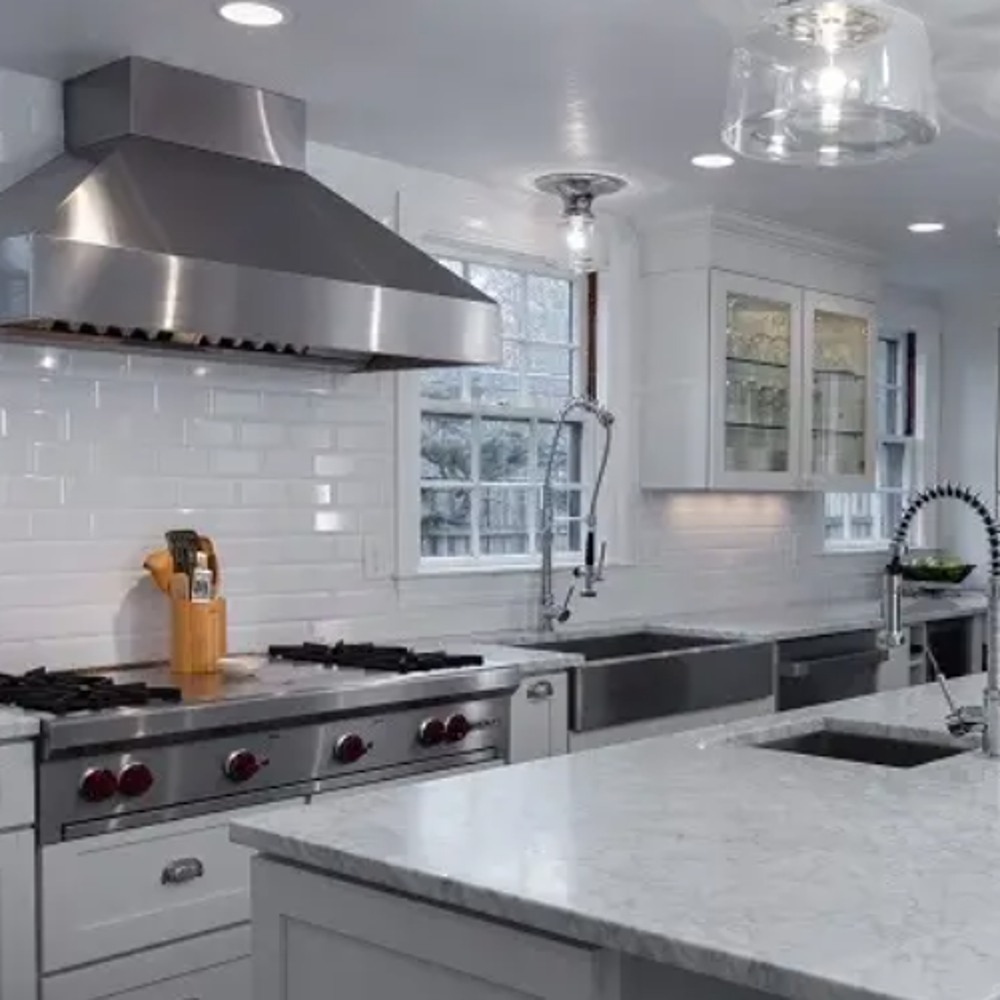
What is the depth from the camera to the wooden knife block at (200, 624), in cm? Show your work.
Edges: (184, 575), (187, 675)
Actual size parallel to the image plane: about 25.6 cm
Size in pixels = sqrt((187 - 184)^2 + (675 - 575)^2) = 100 px
Focal length: about 1380 px
Depth = focal length * actual size / size in pixels = 1380 * 25.6 / 100 = 353.3 cm
